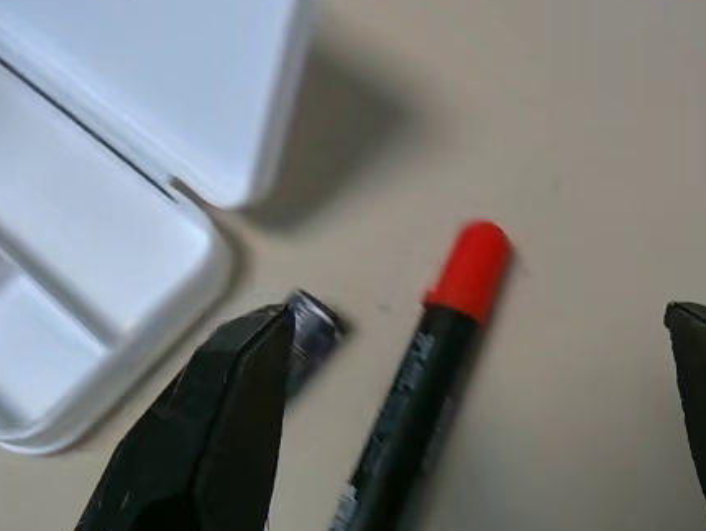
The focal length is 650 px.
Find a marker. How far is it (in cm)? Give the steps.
Location: (401, 446)
Edge pixels: (392, 388), (445, 411)
Size in pixels = sqrt((445 - 392)^2 + (411 - 388)^2) = 58 px
Physical size ≈ 1.6 cm
Depth = focal length * physical size / size in pixels = 650 * 1.6 / 58 = 17.9 cm
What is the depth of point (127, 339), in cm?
19.1
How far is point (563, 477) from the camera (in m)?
0.178
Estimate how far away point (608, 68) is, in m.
0.234
